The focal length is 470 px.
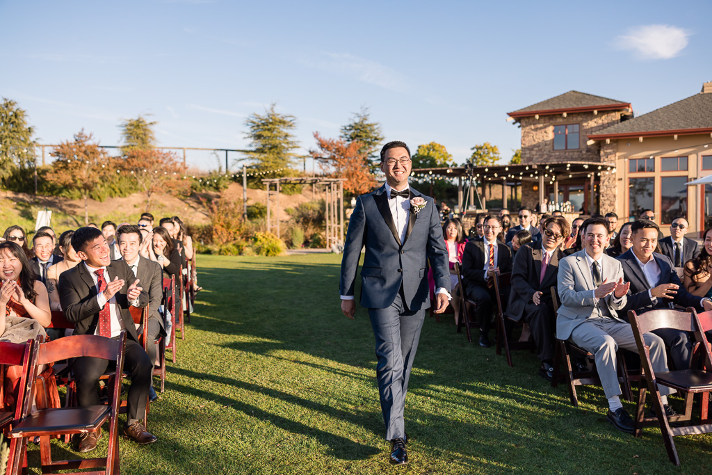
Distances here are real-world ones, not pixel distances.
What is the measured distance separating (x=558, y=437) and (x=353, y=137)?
3289cm

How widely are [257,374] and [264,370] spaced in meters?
0.14

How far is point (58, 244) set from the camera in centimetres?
561

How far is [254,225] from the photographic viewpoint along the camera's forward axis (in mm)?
22578

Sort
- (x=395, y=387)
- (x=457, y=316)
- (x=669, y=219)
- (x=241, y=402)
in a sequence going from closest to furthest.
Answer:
(x=395, y=387) < (x=241, y=402) < (x=457, y=316) < (x=669, y=219)

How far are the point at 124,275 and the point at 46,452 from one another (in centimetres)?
154

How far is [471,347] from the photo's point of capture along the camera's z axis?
18.9 ft

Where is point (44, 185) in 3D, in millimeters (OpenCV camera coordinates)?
(-16944, -2833, 25391)

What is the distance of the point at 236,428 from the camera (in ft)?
11.9

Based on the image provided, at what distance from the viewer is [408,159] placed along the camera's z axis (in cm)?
320

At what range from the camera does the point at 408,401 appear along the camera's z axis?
4.06 meters

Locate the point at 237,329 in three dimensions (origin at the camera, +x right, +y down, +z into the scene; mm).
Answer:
(-1737, 1355, 6848)

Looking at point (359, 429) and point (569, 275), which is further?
point (569, 275)

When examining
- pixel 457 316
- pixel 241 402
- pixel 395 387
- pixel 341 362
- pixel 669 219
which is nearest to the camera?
pixel 395 387

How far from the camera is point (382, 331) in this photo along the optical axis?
3.15 meters

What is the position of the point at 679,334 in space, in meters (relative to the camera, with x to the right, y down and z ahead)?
(2.64, 0.79, 3.82)

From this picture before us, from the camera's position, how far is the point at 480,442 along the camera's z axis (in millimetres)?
3336

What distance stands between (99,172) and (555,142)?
23414 mm

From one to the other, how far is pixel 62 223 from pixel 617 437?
25.8 m

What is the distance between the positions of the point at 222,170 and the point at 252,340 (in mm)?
25878

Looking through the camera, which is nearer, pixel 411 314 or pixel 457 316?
pixel 411 314

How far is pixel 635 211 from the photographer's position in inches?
802

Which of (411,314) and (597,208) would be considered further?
(597,208)
